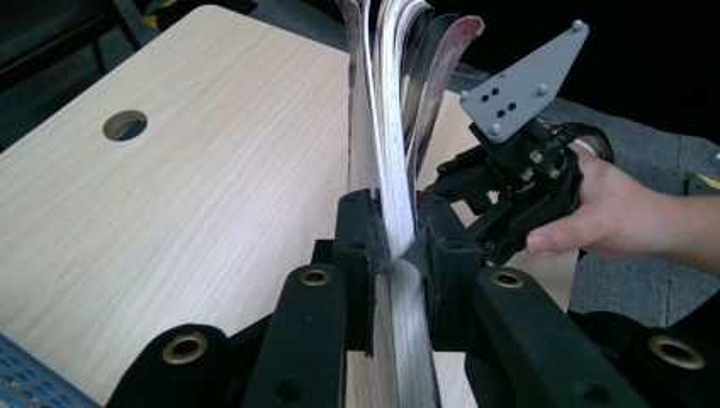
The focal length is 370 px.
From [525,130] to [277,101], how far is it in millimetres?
324

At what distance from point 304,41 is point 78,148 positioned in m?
0.315

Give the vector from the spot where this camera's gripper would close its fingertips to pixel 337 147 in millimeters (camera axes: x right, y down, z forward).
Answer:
(-35, -73, 320)

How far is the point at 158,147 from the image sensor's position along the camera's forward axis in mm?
419

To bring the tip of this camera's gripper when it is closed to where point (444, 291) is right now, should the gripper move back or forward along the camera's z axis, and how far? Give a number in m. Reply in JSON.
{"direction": "back", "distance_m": 0.034}

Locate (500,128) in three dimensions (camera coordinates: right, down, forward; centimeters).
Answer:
(8.8, -4.6, 22.7)

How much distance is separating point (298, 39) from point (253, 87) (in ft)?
0.368

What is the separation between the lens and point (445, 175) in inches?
11.68

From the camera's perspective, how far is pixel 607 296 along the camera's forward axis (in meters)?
1.058

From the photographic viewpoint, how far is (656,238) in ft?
0.826

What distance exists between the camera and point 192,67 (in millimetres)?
490

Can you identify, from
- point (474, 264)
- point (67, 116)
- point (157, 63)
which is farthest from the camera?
point (157, 63)

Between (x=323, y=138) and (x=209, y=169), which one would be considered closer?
(x=209, y=169)

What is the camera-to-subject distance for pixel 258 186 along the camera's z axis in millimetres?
401

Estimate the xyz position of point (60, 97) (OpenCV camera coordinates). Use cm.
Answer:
(-107.6, -38.1, 131.8)

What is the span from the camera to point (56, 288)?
33.1 centimetres

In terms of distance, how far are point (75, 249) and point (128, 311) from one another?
9.0 centimetres

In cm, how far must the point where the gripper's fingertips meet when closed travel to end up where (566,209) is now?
18.2

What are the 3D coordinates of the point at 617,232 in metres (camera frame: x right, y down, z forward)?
(0.172, 0.019, 0.242)

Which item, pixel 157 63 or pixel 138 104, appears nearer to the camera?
pixel 138 104

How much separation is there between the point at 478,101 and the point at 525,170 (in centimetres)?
5.5

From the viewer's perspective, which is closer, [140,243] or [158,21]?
[140,243]

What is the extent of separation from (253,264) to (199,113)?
8.46 inches

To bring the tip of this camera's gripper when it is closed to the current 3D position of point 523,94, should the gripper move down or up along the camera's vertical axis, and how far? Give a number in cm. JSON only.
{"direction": "up", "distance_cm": 7.4}

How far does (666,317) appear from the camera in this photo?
3.391ft

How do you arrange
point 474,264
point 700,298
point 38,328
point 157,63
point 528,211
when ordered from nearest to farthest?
point 474,264, point 528,211, point 38,328, point 157,63, point 700,298

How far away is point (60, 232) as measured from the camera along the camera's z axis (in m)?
0.359
